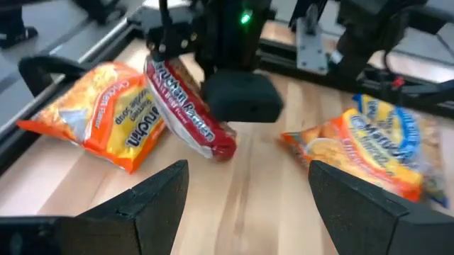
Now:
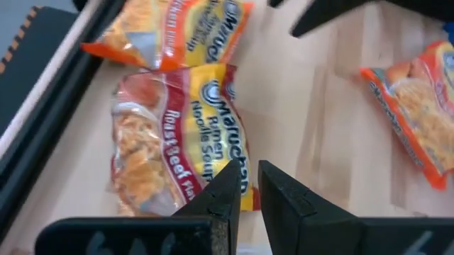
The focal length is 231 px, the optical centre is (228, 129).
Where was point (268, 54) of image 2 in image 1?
hidden
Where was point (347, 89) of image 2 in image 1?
[273, 152]
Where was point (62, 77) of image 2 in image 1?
out of view
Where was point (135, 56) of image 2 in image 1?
[65, 129]
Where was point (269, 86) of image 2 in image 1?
[195, 153]
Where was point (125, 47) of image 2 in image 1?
[56, 123]
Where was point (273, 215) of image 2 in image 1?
on the gripper
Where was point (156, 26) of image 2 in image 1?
[89, 105]
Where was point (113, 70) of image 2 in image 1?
[50, 144]
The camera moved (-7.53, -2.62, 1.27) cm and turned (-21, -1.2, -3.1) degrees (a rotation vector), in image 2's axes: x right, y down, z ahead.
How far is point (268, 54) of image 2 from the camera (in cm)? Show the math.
In image 1: hidden, so can't triangulate
Depth by eye: about 26.1 cm
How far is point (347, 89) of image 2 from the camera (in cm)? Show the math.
In image 1: (273, 152)
Lens distortion: small
Without the rotation = (273, 152) rotated by (21, 1.2, 3.1) degrees = (281, 68)
Parallax in x = 281 - 347 = -66 px
Pixels from centre = 281 - 228 = 53 px
Depth = (focal length * move right - pixels from centre * move ahead) / parallax = (231 * (-7.53) - 53 * 1.27) / (-66) = (-1739.43 - 67.31) / (-66) = -1806.74 / (-66) = 27.4 cm
